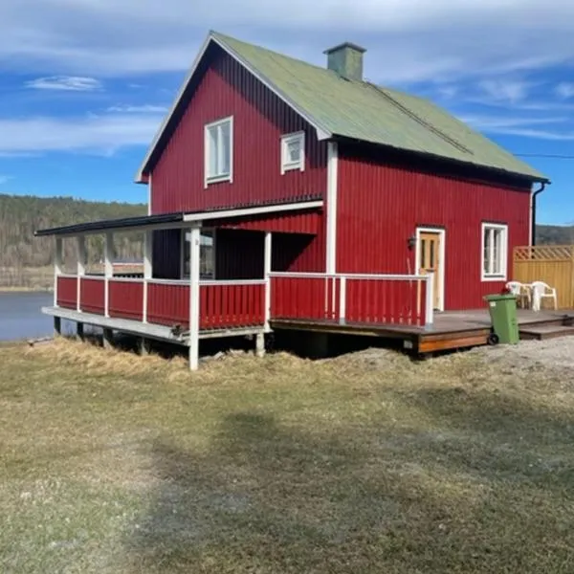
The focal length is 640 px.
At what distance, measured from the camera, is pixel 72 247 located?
255 ft

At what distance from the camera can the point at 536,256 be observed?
16500mm

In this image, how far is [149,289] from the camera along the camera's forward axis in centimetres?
1204

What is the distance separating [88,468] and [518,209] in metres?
14.4

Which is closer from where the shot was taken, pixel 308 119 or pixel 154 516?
pixel 154 516

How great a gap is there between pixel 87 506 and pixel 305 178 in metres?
9.39

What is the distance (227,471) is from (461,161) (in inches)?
440

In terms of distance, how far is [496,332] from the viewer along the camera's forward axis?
440 inches

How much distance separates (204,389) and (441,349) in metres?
3.93

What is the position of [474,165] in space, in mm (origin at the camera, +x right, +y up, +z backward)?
(4460, 2886, -15227)

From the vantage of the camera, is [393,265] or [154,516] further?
[393,265]

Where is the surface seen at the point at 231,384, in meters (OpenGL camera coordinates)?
(-0.85, -1.47, -9.70)

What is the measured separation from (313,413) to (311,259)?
5581mm

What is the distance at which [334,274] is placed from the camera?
11586 mm

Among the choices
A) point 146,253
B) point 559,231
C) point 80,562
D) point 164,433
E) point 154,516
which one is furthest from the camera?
point 559,231

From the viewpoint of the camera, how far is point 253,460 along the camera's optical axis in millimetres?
5863

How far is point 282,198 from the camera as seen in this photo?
44.8 feet

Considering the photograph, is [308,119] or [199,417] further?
[308,119]

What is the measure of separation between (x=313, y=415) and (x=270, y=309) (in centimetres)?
451

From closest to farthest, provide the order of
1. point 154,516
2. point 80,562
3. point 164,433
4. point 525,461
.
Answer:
1. point 80,562
2. point 154,516
3. point 525,461
4. point 164,433

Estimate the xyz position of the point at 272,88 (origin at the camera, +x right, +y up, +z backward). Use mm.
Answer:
(-314, 4204, -13523)

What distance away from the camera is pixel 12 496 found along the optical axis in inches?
196

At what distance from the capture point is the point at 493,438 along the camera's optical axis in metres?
6.46
